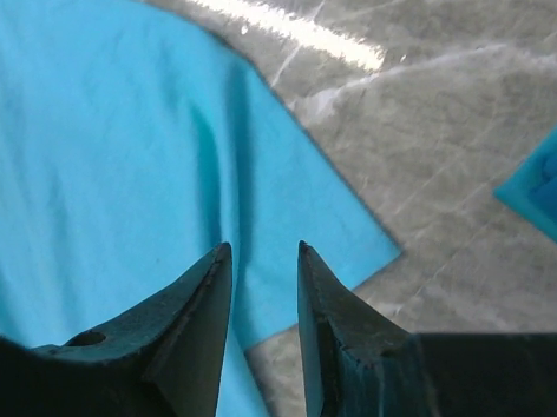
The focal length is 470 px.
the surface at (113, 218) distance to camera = 28.4 centimetres
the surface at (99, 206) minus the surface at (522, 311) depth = 8.5 centimetres
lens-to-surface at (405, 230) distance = 21.5 centimetres
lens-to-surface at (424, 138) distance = 20.5 centimetres
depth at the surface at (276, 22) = 22.1 centimetres
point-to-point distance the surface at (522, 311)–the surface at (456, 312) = 2.7 centimetres
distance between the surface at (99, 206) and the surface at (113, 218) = 1.2 centimetres
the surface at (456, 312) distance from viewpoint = 21.3 centimetres
